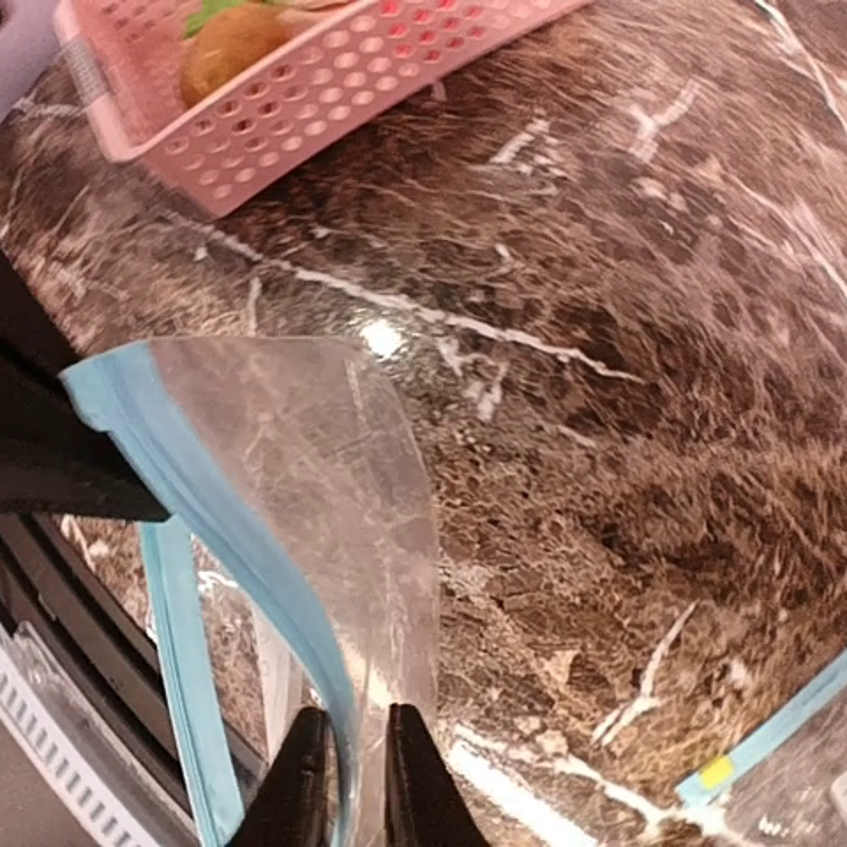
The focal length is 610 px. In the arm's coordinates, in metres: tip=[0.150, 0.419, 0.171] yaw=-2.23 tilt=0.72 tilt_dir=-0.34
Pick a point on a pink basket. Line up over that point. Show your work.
Pink basket: at (374, 52)
Going straight down, the gripper lands at: (461, 630)
Offset right in the image: about -0.020 m
Offset up in the image: about 0.266 m
Image right, in the arm's axes = (cos(yaw), sin(yaw)) = (cos(-2.23), sin(-2.23)) = (-0.612, -0.790)
Image up, in the arm's axes = (-sin(yaw), cos(yaw)) = (0.790, -0.612)
Move = offset right * image right + offset up * image up = -0.020 * (-0.612, -0.790) + 0.266 * (0.790, -0.612) = (0.222, -0.147) m
Target = tip + move = (0.150, 0.419) + (0.222, -0.147) = (0.372, 0.272) m
Length of the move = sqrt(0.222^2 + (-0.147)^2) = 0.266 m
Lined up to begin with (within 0.02 m)? 0.266 >= 0.02, so no
